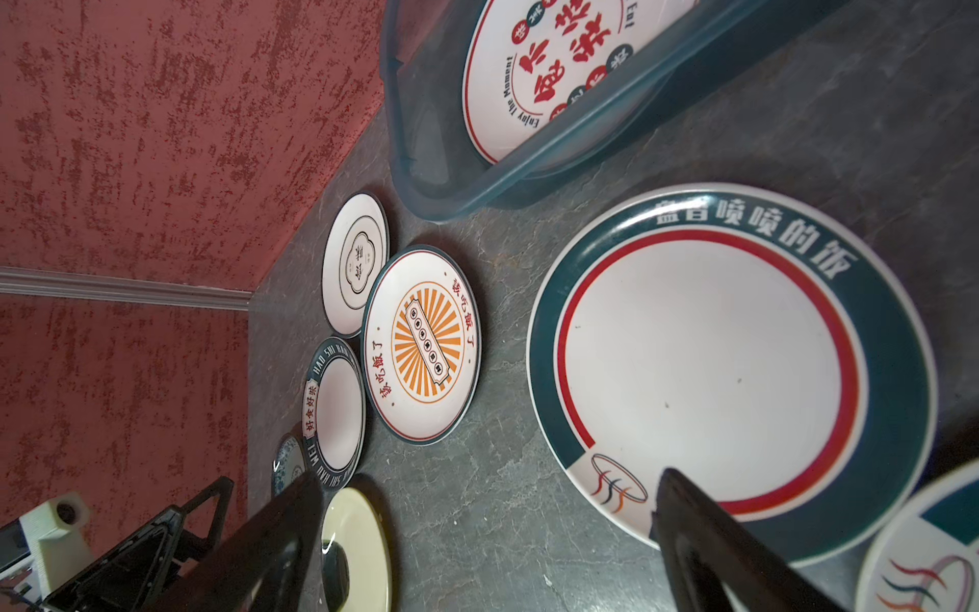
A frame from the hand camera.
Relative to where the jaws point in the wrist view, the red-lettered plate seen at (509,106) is 9.2 centimeters up.
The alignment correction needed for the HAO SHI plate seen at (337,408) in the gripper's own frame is 19.5 centimeters left and 24.9 centimeters down.
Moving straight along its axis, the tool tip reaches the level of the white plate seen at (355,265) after 37.8 centimeters.
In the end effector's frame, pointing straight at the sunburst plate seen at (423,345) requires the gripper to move down.
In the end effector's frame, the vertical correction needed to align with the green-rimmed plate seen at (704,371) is 2.8 centimeters down.
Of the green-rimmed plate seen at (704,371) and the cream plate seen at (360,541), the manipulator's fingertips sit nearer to the green-rimmed plate.
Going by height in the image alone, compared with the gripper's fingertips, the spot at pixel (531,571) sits lower.
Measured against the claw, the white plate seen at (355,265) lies left.
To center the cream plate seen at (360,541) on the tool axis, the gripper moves 13.9 centimeters left and 32.6 centimeters down.
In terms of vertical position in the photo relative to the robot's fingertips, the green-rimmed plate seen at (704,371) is further up.
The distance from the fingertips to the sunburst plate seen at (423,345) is 25.8 centimeters.
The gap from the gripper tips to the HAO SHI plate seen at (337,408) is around 43.1 centimeters.
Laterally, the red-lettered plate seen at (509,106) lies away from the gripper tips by 2.6 centimeters right.
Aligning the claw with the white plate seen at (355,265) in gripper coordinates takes 17.1 centimeters left and 8.8 centimeters down.
